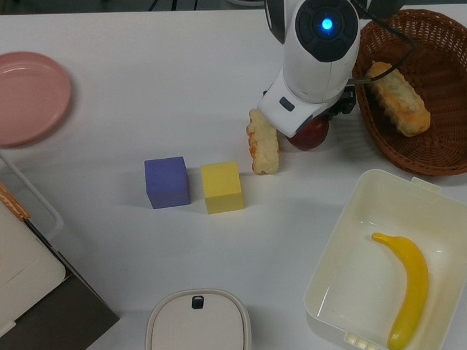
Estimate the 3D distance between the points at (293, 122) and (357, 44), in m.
0.155
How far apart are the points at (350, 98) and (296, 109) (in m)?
0.144
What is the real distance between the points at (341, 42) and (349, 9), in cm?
3.6
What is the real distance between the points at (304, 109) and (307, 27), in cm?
15.0
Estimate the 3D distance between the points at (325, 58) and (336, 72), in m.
0.030
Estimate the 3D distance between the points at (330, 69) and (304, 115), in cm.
12.2
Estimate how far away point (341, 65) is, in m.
0.612
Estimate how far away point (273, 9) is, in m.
0.643
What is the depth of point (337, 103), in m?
0.891
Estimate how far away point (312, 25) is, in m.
0.587
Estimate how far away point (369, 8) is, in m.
0.660
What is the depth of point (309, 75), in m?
0.631
